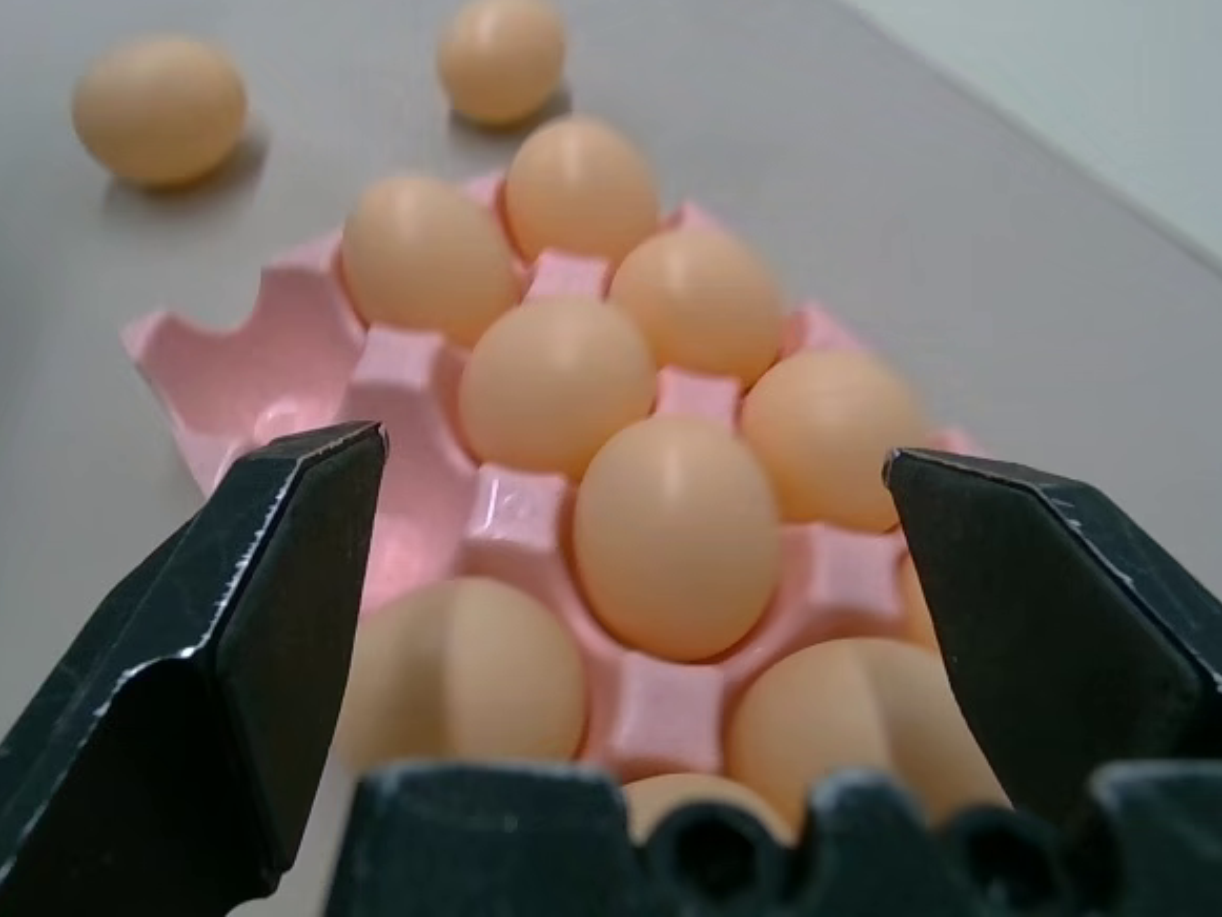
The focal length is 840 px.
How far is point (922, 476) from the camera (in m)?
0.096
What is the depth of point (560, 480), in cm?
15.4
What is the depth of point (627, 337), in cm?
16.2
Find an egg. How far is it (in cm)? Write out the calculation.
Position in the image: (160, 106)
Opposite edges: (159, 38), (159, 186)
Apparent size = 186 - 38 = 148 px
Real size ~ 4.0 cm
Depth = focal length * real size / apparent size = 840 * 4.0 / 148 = 22.7 cm
